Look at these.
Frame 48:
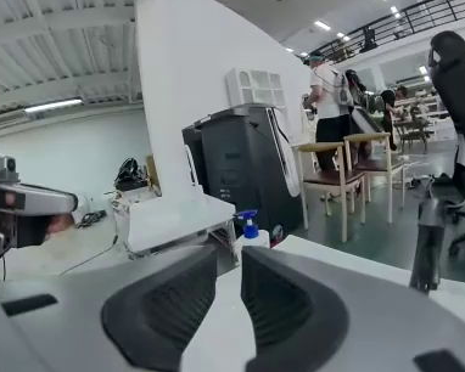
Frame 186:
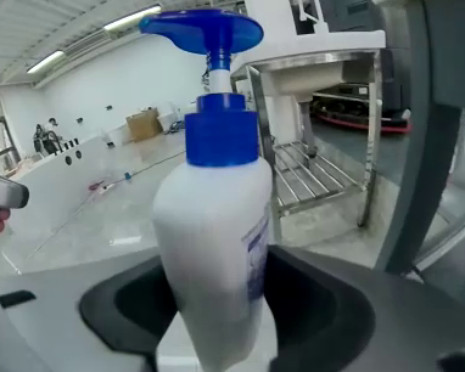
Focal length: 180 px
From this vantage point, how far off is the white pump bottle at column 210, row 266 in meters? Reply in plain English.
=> 0.06 m from the camera.
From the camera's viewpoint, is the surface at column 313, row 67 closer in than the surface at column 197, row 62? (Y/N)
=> Y
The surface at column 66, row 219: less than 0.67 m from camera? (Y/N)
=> N
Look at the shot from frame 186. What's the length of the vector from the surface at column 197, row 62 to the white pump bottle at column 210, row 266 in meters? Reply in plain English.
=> Roughly 5.09 m.
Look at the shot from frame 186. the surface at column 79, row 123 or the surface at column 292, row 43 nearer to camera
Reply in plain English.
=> The surface at column 292, row 43 is closest.
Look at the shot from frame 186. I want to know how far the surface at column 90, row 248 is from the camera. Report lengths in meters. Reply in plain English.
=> 1.08 m, roughly.
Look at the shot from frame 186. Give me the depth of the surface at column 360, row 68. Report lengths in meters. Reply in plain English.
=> That's 0.49 m.
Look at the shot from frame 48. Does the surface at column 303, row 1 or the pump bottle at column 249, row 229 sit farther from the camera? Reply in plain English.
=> The surface at column 303, row 1 is further.
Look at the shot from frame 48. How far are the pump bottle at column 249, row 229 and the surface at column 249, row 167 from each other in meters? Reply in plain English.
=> Best guess: 0.90 m.
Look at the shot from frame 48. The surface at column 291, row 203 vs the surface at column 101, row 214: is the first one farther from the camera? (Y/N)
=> N
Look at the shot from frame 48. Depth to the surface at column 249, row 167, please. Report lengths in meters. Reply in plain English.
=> That's 1.24 m.
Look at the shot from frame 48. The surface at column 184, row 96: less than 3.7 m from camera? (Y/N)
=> Y
